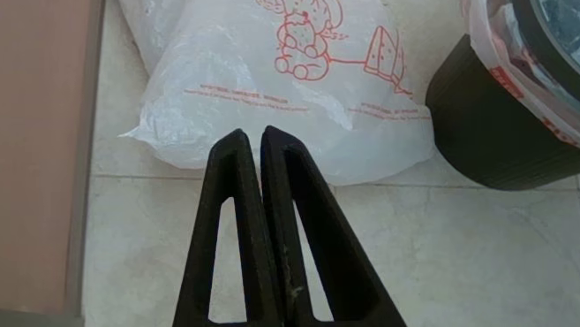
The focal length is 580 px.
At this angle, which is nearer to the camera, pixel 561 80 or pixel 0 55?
pixel 0 55

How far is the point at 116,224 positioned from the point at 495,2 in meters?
0.45

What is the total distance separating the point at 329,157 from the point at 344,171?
0.03m

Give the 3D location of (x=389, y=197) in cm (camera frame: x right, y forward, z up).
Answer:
(11.9, 73.2, -4.1)

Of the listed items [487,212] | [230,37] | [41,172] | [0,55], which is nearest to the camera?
[0,55]

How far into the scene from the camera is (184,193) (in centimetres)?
68.9

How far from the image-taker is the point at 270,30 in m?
0.63

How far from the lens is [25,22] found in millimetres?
426

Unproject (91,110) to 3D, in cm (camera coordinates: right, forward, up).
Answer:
(-24.0, 67.4, 6.4)

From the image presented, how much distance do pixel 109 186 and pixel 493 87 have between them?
1.410 feet

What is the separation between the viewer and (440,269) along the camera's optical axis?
28.22 inches

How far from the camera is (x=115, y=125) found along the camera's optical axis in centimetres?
69.9

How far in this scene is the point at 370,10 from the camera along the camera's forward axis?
0.72 meters

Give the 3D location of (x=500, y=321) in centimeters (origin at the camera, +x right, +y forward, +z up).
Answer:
(24.2, 71.2, -18.4)

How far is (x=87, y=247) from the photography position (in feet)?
2.12

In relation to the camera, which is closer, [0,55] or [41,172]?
[0,55]

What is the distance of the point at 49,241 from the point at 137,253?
0.513 feet

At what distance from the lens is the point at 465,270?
722 millimetres

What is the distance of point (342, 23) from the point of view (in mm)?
693

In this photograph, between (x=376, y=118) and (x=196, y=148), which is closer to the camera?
(x=196, y=148)

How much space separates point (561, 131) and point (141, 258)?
44.2 cm

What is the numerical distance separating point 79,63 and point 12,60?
21.8 cm

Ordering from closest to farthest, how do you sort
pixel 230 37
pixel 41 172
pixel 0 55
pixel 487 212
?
pixel 0 55, pixel 41 172, pixel 230 37, pixel 487 212
